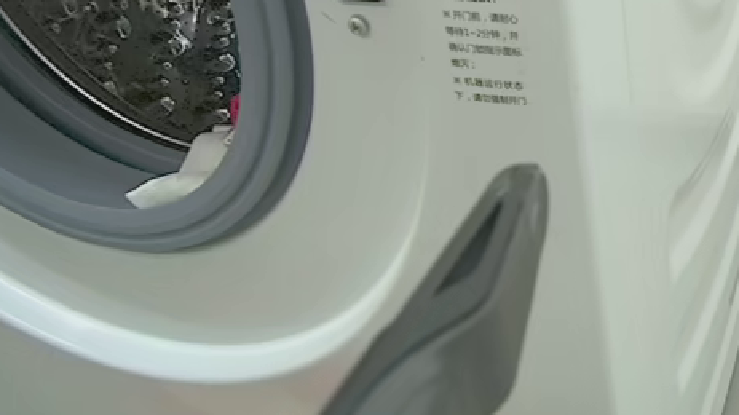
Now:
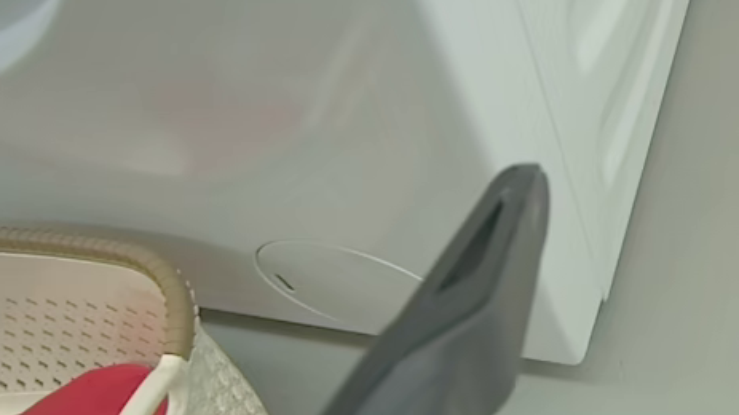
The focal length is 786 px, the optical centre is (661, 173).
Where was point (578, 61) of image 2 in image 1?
[676, 386]
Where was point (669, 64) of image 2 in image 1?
[731, 371]
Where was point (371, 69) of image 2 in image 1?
[552, 405]
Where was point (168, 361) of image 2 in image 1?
out of view
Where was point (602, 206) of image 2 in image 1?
out of view
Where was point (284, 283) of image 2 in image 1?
out of view
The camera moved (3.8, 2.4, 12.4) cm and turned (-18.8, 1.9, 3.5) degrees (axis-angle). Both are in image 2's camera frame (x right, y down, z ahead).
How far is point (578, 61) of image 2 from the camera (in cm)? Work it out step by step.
Same point in image 1: (676, 386)
Lens distortion: small
With the camera's turn undone = (676, 386) rotated by (18.8, -1.9, -3.5) degrees = (654, 123)
Parallax in x = 654 - 578 = 76 px
Pixels from centre = 654 - 661 = -7 px
Depth = (focal length × move right - pixels from centre × move ahead) / parallax = (786 × 3.8 - (-7) × 12.4) / 76 = (2986.8 - (-86.8)) / 76 = 3073.6 / 76 = 40.4 cm
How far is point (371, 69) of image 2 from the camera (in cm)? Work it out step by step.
Same point in image 1: (552, 405)
Lens distortion: small
With the camera's turn undone = (552, 405) rotated by (18.8, -1.9, -3.5) degrees = (536, 148)
Parallax in x = 536 - 371 = 165 px
Pixels from centre = 536 - 661 = -125 px
Depth = (focal length × move right - pixels from centre × move ahead) / parallax = (786 × 3.8 - (-125) × 12.4) / 165 = (2986.8 - (-1550)) / 165 = 4536.8 / 165 = 27.5 cm
